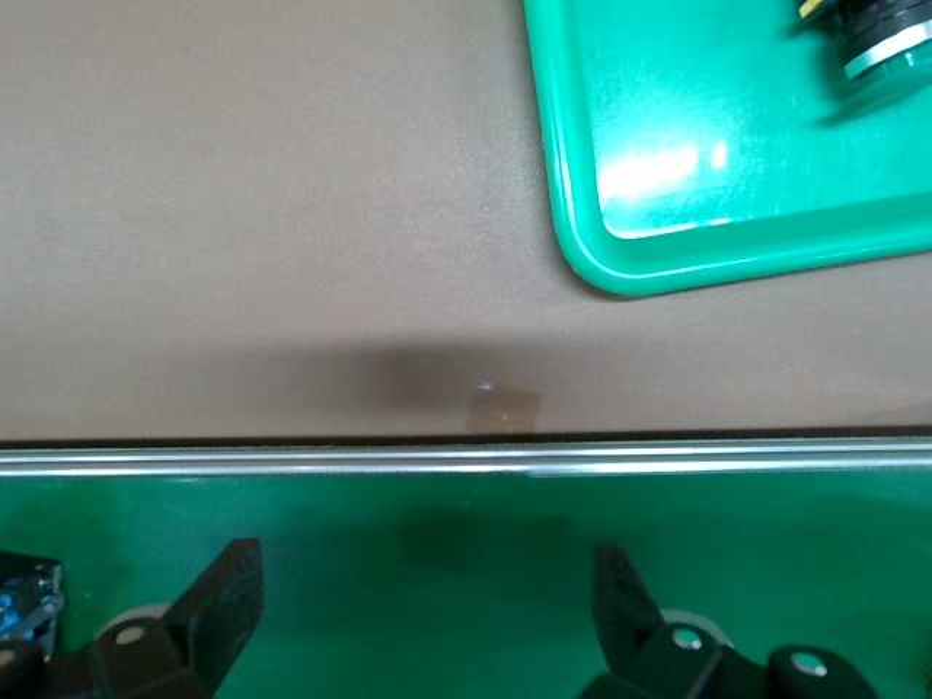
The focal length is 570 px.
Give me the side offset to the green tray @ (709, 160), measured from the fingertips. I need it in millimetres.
Looks like 108 mm to the right.

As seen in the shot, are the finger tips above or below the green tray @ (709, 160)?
The finger tips appear below the green tray @ (709, 160) in the shot.

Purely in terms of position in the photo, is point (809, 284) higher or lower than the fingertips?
In the photo, point (809, 284) appears higher than the fingertips.

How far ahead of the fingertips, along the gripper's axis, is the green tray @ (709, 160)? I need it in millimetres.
75 mm ahead.

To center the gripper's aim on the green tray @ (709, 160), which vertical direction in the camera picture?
Up.

